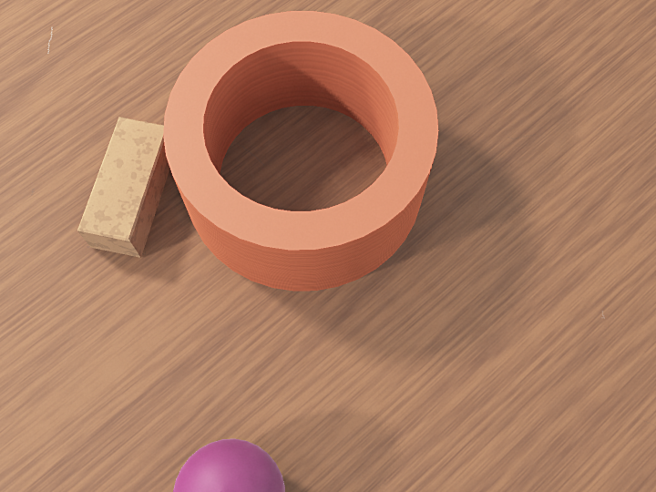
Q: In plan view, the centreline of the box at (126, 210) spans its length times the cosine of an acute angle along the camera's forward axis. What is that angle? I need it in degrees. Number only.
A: 11
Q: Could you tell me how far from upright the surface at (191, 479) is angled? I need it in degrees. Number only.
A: 52
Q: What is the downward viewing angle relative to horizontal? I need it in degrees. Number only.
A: 68
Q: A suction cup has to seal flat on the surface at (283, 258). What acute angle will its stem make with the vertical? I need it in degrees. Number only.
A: 90
